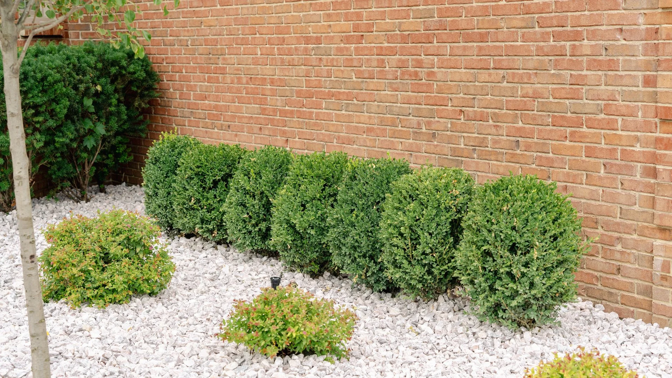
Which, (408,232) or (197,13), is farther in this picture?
(197,13)

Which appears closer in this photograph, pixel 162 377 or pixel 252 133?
pixel 162 377

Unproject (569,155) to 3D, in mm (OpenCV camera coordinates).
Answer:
(1613, -234, 4398)

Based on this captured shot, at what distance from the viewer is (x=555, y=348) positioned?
3.81 m

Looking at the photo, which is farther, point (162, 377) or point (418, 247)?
point (418, 247)

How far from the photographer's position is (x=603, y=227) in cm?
430

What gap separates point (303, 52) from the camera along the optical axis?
20.3 feet

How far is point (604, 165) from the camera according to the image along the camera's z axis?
4234mm

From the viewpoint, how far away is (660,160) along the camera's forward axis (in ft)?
12.9

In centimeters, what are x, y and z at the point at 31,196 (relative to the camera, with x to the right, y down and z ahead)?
(-358, 8, 749)

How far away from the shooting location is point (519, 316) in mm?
3967

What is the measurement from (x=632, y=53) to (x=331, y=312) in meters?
2.48

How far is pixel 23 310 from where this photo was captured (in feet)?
14.5

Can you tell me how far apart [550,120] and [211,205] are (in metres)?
3.08

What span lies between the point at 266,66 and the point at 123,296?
3.02 m

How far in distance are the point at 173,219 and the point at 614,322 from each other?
4.04m

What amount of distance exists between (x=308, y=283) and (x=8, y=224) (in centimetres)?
353

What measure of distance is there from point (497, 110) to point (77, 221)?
3.25 meters

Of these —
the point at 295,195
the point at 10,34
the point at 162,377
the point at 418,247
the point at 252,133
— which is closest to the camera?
the point at 10,34

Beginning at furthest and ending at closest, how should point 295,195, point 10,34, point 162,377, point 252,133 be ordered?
point 252,133
point 295,195
point 162,377
point 10,34

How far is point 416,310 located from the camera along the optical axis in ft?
14.6

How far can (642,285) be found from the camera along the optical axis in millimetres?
4168

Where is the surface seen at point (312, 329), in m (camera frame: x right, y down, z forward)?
(-0.13, 0.76, 3.44)
